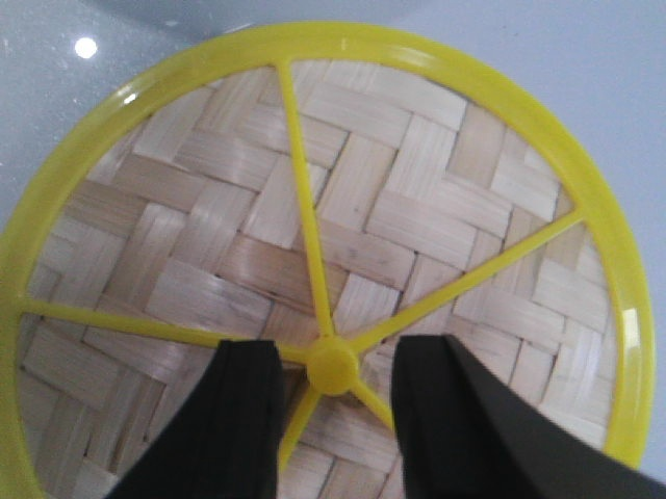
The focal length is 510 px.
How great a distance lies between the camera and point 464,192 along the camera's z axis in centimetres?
16.3

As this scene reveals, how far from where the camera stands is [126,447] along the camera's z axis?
5.85 inches

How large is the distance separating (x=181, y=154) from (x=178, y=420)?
3.87 inches

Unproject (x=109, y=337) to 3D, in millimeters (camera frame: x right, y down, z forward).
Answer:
(-64, 29, 151)

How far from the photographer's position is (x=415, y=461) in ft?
0.291

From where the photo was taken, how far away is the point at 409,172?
162 mm

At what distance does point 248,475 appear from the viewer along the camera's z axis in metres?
0.073

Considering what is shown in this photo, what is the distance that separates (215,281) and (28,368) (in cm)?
6.4

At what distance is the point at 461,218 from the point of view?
0.161 metres

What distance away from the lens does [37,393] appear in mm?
155

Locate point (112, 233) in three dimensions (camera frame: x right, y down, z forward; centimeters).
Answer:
(-6.6, -0.1, 15.8)

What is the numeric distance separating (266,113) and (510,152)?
0.266 feet

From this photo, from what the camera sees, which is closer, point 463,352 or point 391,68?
point 463,352

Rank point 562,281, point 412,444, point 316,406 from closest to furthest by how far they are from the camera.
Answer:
point 412,444, point 316,406, point 562,281

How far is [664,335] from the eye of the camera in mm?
197

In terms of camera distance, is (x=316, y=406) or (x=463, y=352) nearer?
(x=463, y=352)

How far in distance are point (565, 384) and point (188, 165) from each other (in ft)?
0.449

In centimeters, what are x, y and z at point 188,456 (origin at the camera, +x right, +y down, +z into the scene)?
(-2.0, 3.2, 7.5)

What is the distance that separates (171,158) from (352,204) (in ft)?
0.192

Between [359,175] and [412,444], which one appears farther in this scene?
[359,175]

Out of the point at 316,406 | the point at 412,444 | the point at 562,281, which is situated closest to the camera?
the point at 412,444

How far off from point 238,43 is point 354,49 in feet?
0.127

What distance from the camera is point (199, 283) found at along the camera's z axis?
150mm
